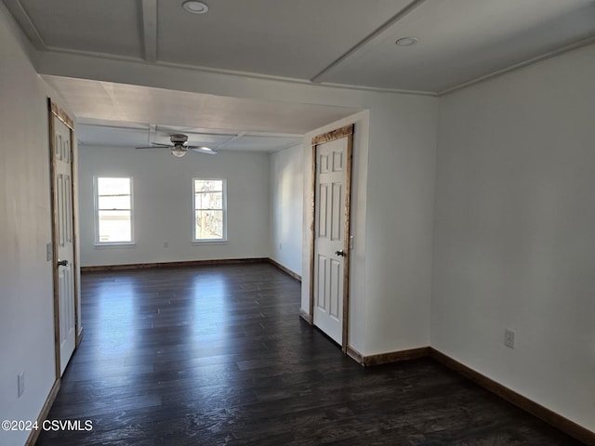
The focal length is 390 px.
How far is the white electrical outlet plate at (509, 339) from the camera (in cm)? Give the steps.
Endpoints: (509, 329), (509, 348)
True size: about 13.8 cm
Size in pixels = 348 - 329 = 19 px
Distance = focal length * true size / size in pixels = 390 * 13.8 / 19 = 283.3 cm
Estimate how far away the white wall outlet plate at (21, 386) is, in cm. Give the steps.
Endpoints: (21, 372), (21, 396)
True size: about 12.9 cm
Size in pixels = 396 - 372 = 24 px
Distance = focal length * true size / size in pixels = 390 * 12.9 / 24 = 209.6 cm
